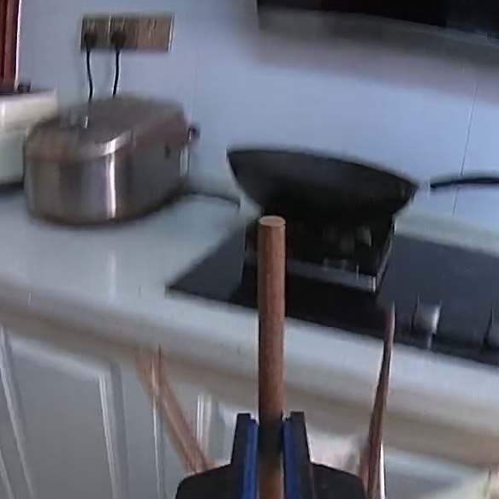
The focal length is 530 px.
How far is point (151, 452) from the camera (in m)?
0.775
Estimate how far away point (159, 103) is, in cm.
96.3
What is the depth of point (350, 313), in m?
0.690
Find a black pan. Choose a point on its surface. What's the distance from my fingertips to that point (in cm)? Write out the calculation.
Where the fingertips would meet: at (269, 438), depth ≈ 13.1 cm
Black pan: at (294, 184), depth ≈ 69.6 cm
Ahead = object depth - fingertip depth = 69.6 - 13.1 = 56.5 cm
Right of the fingertips ≈ 3.3 cm
Down from the fingertips ≈ -19.2 cm
Total distance = √(ahead² + right² + down²) = √(56.5² + 3.3² + (-19.2)²) = 59.8 cm
